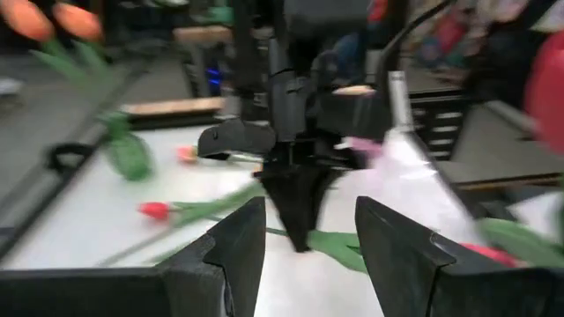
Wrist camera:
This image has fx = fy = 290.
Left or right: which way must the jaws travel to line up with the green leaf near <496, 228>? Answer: right
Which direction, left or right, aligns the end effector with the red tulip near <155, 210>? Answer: left
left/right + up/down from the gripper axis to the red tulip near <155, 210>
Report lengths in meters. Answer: left by 0.228 metres; down by 0.183 metres
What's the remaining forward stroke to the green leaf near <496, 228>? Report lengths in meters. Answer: about 0.236 metres
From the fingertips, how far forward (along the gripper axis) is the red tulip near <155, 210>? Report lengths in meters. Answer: about 0.322 metres
